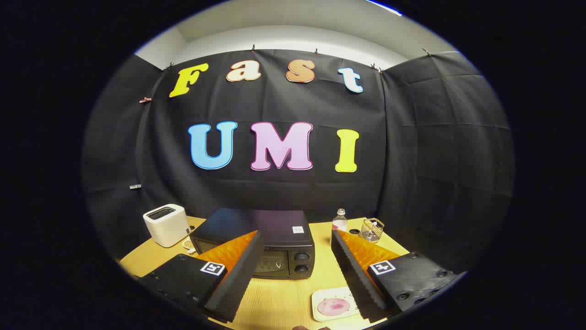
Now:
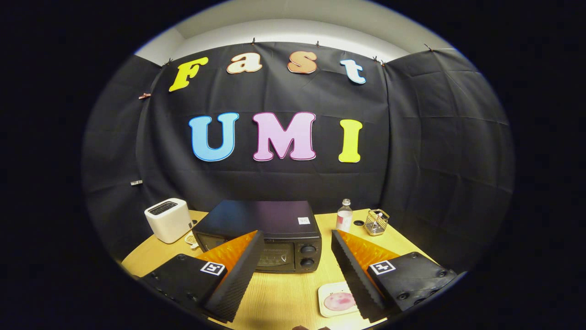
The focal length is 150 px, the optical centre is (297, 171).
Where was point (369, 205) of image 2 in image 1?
[365, 214]
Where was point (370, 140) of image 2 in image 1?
[366, 150]
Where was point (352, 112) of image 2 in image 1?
[349, 122]
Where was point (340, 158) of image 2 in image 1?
[337, 168]
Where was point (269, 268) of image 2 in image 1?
[264, 274]
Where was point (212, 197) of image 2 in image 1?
[209, 205]
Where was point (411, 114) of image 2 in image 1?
[408, 123]
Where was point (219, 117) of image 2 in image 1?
[218, 126]
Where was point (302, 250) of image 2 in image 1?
[296, 257]
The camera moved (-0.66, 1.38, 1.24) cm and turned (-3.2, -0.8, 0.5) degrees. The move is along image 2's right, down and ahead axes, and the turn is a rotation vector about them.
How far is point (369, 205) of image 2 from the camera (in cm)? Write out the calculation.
Same point in image 1: (365, 214)
Lens distortion: too large to triangulate
Estimated depth ≈ 100.7 cm
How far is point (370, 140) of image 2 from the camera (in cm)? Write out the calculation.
Same point in image 1: (366, 150)
Lens distortion: too large to triangulate
Estimated depth ≈ 93.4 cm
